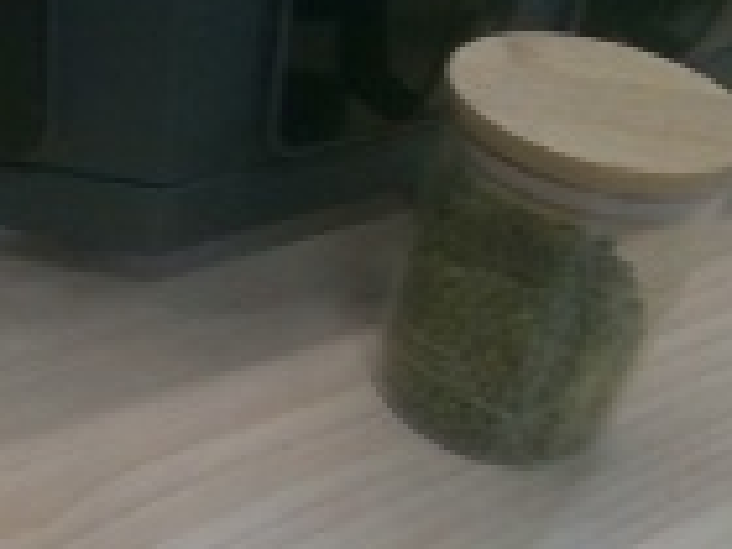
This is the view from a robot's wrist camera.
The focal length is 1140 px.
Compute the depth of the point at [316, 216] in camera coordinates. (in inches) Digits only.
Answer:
15
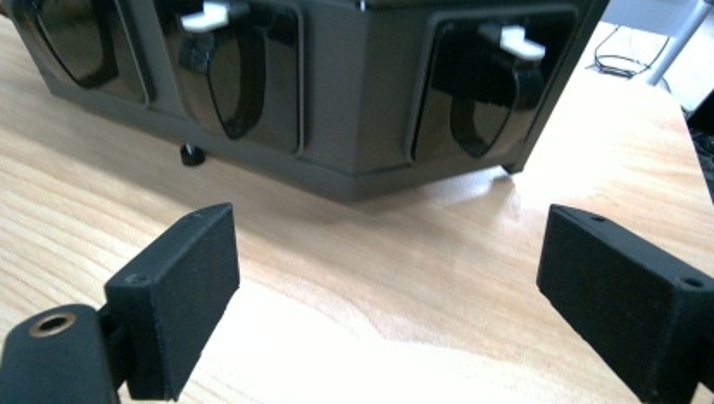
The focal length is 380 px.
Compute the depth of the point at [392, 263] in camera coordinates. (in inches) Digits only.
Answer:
9
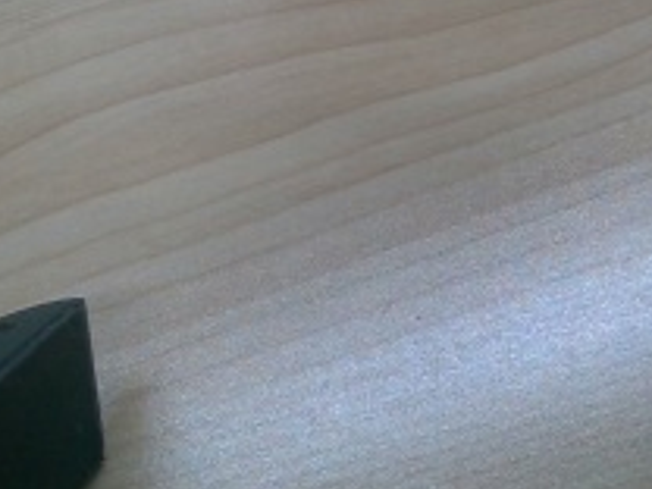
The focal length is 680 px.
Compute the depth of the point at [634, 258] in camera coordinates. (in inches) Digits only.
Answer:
4
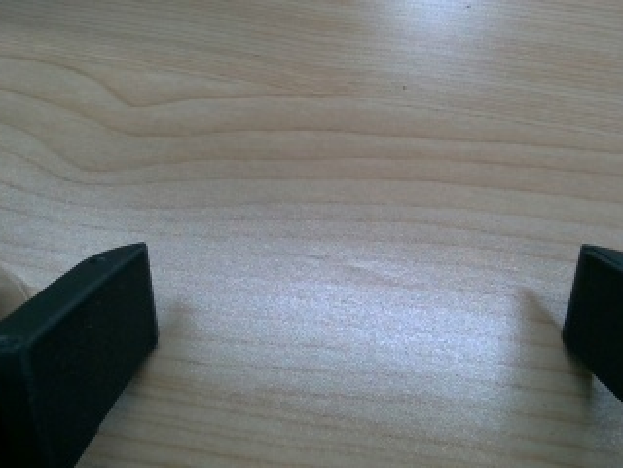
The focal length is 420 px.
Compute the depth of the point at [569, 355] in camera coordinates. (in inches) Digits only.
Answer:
4
